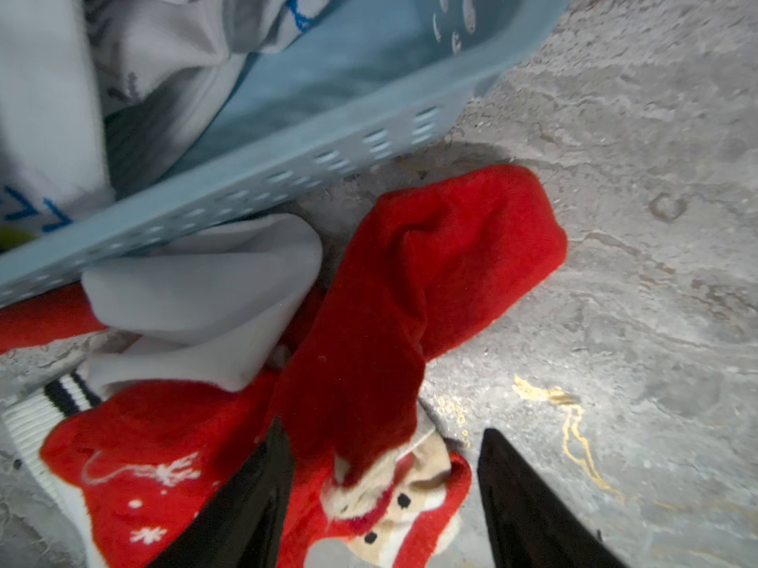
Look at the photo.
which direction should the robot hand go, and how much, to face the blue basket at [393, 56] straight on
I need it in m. You'd go 0.003 meters right and 0.102 meters up.
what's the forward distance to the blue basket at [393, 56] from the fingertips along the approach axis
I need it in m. About 0.090 meters along the axis.
